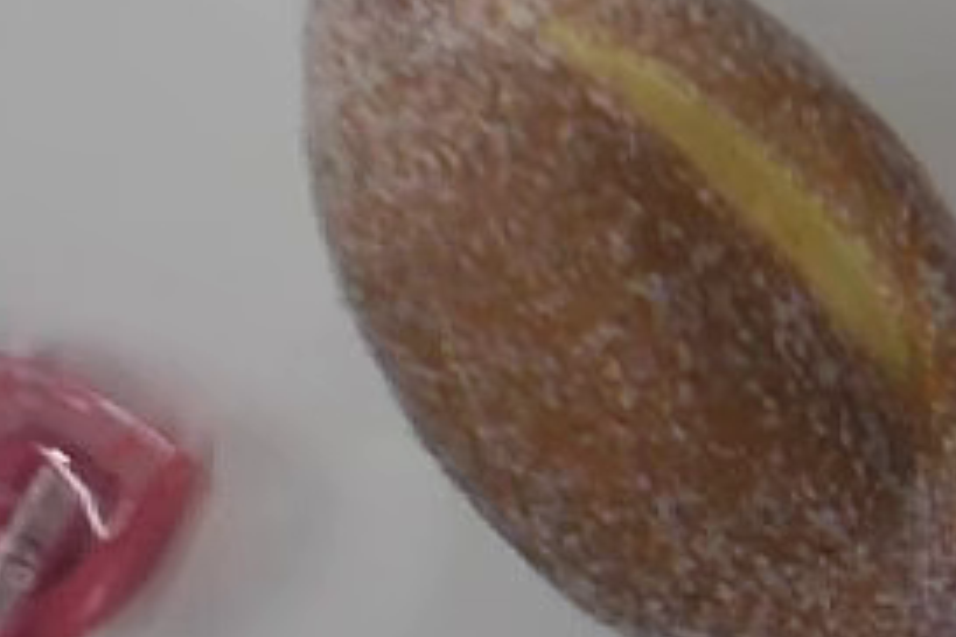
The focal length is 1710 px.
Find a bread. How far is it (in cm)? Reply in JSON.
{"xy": [663, 292], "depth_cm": 17.2}
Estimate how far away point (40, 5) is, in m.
0.23
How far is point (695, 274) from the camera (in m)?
0.17
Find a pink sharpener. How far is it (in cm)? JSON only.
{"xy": [15, 512], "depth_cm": 22.4}
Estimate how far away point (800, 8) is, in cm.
23.0
